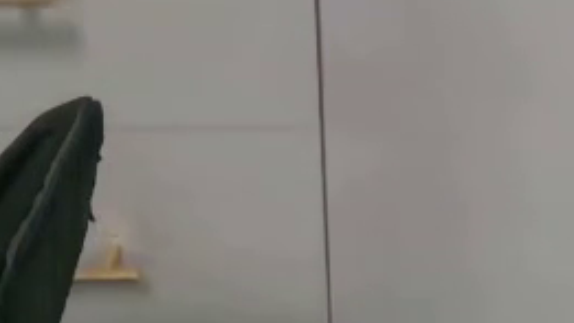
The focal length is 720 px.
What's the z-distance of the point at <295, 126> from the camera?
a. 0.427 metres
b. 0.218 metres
a

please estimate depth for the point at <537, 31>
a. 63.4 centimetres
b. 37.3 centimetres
b

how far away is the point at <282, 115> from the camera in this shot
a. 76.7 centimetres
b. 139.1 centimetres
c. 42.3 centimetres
c

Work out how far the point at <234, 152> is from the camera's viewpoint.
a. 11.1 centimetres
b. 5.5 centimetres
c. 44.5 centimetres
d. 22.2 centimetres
c

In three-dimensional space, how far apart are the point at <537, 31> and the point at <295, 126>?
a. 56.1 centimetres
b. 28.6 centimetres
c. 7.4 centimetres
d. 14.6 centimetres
d

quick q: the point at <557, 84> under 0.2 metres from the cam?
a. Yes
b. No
b

